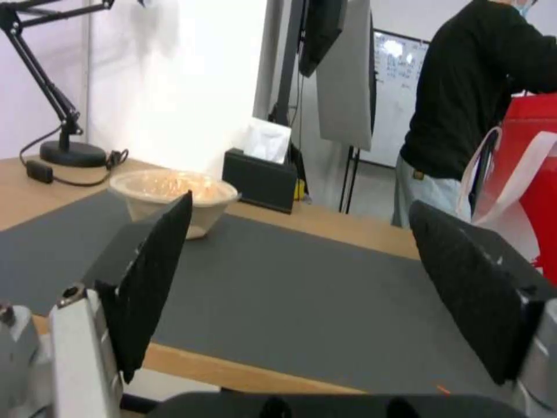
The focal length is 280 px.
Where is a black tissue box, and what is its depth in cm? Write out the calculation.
Location: (266, 183)
Edge pixels: (222, 170), (294, 190)
Apparent size = √((294 − 222)² + (190 − 170)²) = 75 px
Real size ≈ 19.3 cm
Distance from the camera = focal length × real size / apparent size = 280 × 19.3 / 75 = 72.1 cm
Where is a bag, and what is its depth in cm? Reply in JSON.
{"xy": [517, 199], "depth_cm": 37.9}
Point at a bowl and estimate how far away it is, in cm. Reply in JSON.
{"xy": [165, 186], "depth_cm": 51.7}
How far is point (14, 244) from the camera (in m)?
0.357
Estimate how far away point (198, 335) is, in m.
0.304
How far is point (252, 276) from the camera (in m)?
0.431
